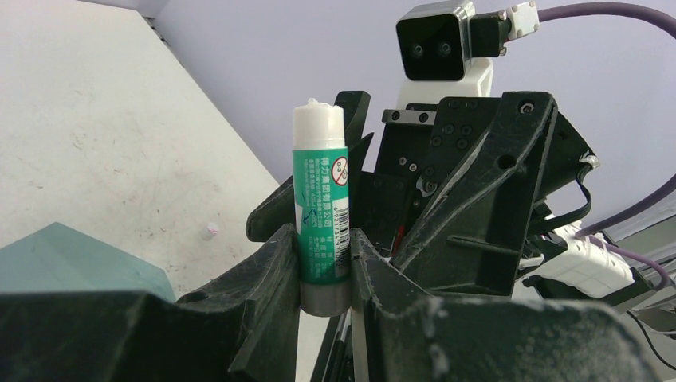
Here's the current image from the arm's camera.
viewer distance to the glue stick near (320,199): 116 mm
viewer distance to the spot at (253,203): 657 mm
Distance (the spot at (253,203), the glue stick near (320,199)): 563 mm
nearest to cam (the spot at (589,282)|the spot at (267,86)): the spot at (589,282)
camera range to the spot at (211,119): 695 mm
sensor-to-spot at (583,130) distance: 719 mm
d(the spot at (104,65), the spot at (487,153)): 606 mm
